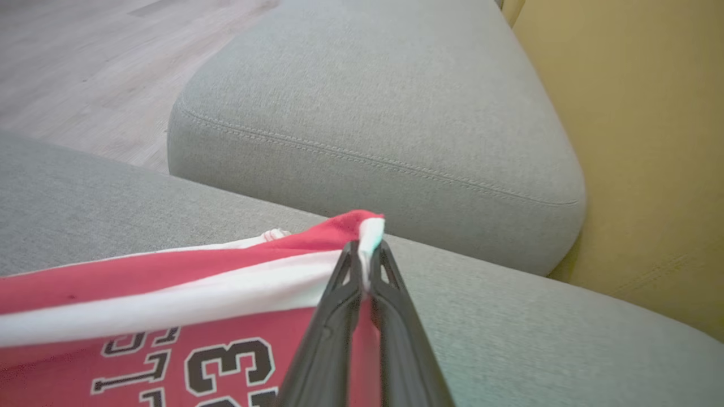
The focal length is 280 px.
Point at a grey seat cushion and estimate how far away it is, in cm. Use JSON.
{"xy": [368, 106], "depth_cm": 33.0}
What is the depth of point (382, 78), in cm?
36.0
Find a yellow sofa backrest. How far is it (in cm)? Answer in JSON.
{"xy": [626, 55], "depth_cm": 38.3}
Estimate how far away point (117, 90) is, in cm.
85.8
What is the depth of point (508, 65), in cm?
48.1
